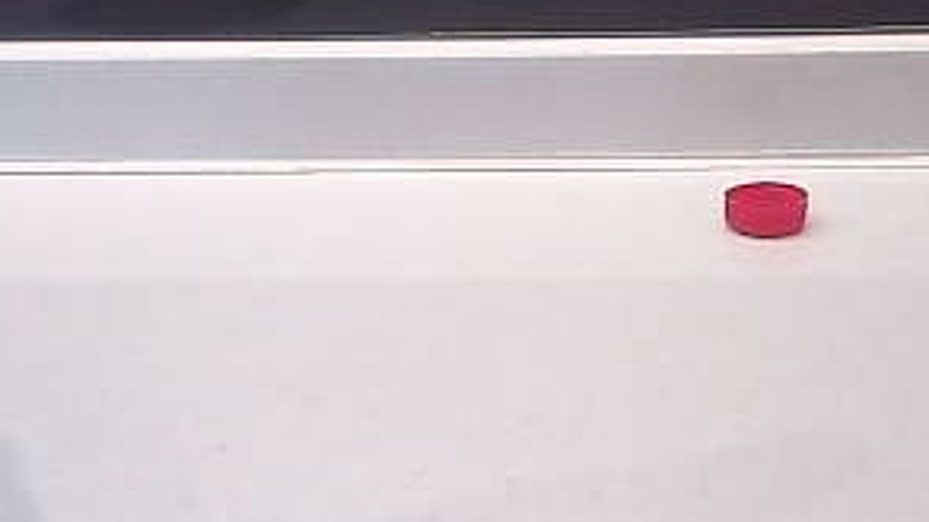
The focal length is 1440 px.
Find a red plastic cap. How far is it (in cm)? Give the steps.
Position in the image: (758, 208)
Edges: (726, 210), (806, 210)
Apparent span = 806 − 726 = 80 px
Physical span ≈ 3.1 cm
Depth = focal length × physical span ÷ apparent span = 1440 × 3.1 ÷ 80 = 55.8 cm
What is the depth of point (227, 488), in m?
0.390
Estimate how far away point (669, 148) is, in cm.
64.5
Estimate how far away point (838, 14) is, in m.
0.639
